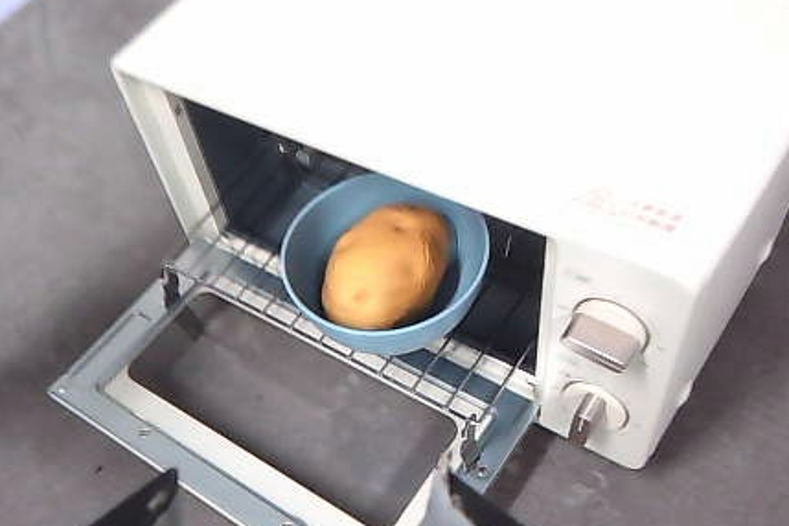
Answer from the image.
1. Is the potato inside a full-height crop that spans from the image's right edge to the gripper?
yes
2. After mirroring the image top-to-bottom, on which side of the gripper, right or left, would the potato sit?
right
